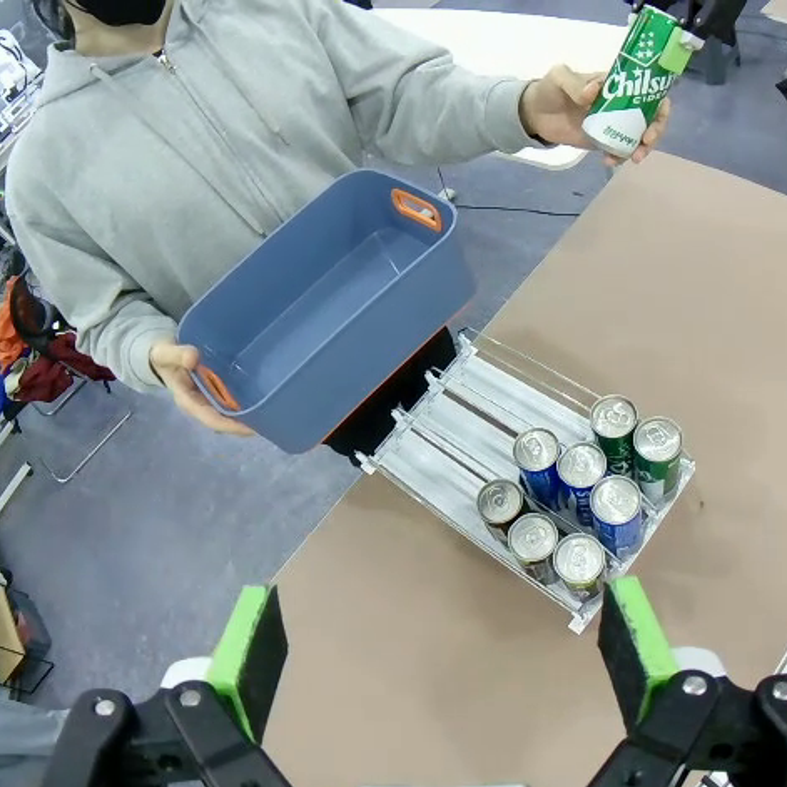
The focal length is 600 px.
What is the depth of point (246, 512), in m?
1.949
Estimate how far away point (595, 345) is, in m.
0.835
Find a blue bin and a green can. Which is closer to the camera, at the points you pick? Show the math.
Blue bin: at (343, 293), depth ≈ 73.4 cm
Green can: at (659, 435), depth ≈ 59.5 cm
Comparison: 59.5 < 73.4
Closer to the camera: green can
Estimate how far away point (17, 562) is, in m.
2.152
